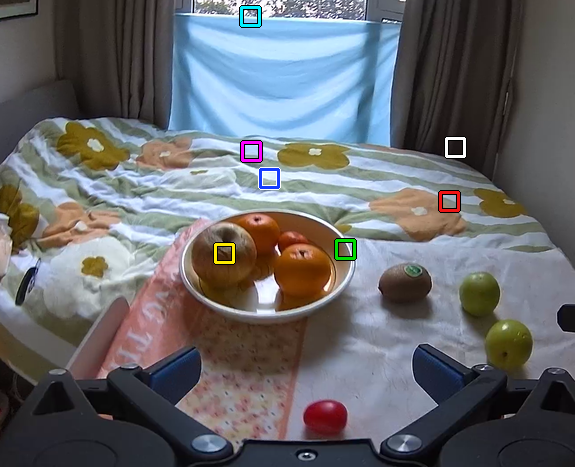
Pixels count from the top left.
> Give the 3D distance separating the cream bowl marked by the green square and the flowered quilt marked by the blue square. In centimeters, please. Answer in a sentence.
The distance from the cream bowl marked by the green square to the flowered quilt marked by the blue square is 71.0cm.
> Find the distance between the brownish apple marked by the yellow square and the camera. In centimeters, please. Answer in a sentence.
Along the camera's viewing axis, the brownish apple marked by the yellow square is 32.8cm out.
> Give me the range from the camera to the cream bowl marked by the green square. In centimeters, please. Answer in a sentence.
The cream bowl marked by the green square lies at roughly 38.8cm from the camera.
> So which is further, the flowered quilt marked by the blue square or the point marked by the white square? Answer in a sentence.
Comparing the flowered quilt marked by the blue square with the point marked by the white square, the object at greater depth is the point marked by the white square.
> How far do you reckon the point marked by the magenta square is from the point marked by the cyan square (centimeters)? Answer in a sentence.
Going straight from the point marked by the magenta square to the point marked by the cyan square covers 77.3cm.
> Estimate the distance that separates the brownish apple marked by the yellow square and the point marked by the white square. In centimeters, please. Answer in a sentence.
The straight-line distance between the brownish apple marked by the yellow square and the point marked by the white square is 149.1cm.
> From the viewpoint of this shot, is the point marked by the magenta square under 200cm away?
yes
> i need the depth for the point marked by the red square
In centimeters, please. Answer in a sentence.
The range from the camera to the point marked by the red square is 98.5cm.
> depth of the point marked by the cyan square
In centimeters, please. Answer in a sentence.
From where the picture was taken, the point marked by the cyan square is about 134.8cm away.
